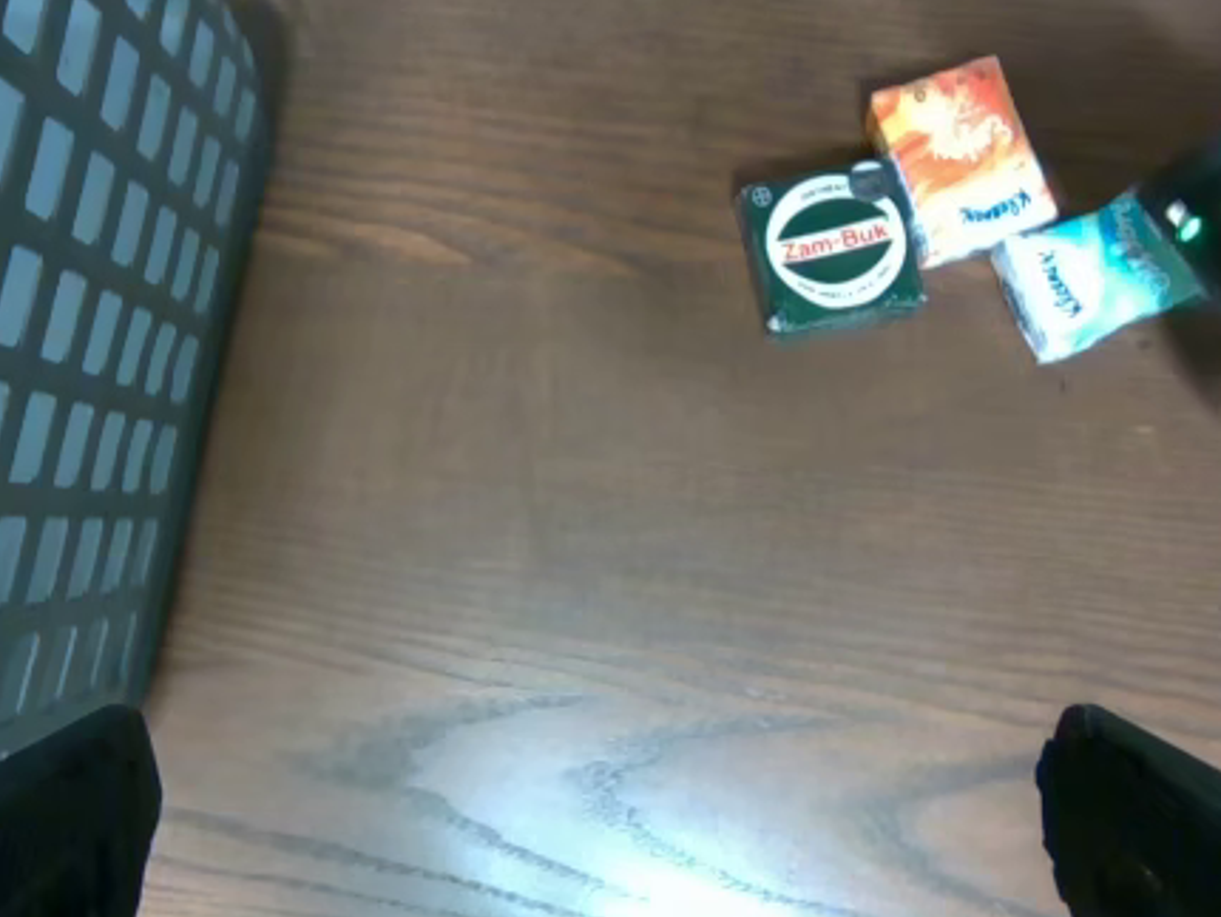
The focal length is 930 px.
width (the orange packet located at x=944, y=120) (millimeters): 49
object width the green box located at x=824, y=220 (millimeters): 66
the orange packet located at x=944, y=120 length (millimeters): 75
